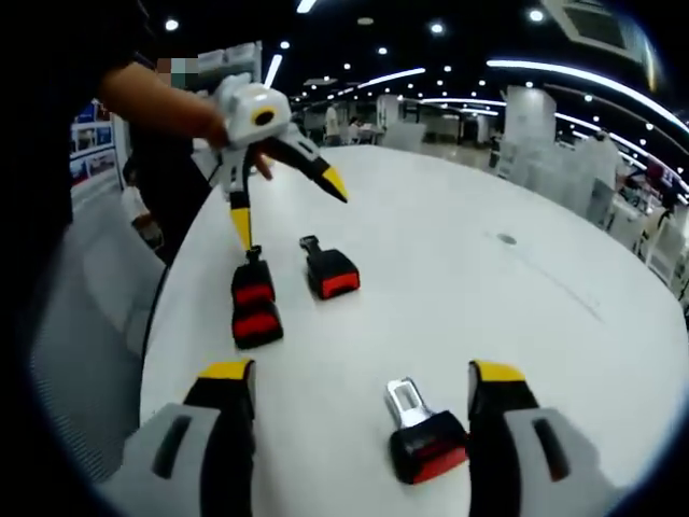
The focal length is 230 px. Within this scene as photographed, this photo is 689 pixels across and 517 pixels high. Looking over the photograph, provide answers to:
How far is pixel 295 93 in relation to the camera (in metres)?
4.815

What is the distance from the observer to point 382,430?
13.9 centimetres

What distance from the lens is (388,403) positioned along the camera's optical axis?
6.22 inches

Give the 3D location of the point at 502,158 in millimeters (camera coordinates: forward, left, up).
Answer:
(2289, -1994, 1391)

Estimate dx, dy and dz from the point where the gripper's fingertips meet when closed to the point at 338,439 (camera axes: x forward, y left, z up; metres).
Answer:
(0.007, 0.014, -0.070)

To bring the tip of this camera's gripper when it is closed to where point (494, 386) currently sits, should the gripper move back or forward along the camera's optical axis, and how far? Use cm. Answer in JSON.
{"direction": "back", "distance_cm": 2.5}

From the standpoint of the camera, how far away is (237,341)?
0.631 feet

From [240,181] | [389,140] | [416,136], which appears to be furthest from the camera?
[389,140]

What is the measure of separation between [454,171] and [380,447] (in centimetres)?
99.2

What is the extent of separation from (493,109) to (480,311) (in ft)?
19.977

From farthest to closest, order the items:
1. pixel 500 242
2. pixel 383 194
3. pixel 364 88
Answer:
pixel 364 88 → pixel 383 194 → pixel 500 242

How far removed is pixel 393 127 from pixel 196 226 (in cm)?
153.7

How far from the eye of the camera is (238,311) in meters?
0.206

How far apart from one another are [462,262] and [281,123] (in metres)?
0.309

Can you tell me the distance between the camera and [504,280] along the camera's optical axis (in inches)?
10.91

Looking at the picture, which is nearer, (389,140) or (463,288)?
(463,288)

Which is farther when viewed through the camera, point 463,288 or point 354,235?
point 354,235

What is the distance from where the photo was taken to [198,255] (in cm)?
35.6

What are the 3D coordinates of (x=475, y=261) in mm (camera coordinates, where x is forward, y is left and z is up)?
(318, -193, 4)

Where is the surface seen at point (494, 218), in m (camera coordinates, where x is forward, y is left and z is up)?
(0.446, -0.332, 0.106)

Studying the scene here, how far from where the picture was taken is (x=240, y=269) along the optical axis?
0.269m

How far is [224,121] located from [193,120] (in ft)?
0.254

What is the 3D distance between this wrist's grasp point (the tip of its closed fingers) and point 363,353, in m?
0.078

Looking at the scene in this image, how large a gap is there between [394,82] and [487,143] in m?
2.860

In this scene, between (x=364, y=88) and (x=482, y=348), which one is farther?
(x=364, y=88)

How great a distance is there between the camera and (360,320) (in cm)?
23.5

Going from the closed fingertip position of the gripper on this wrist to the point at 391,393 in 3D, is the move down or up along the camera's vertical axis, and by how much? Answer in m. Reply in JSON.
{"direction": "down", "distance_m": 0.043}
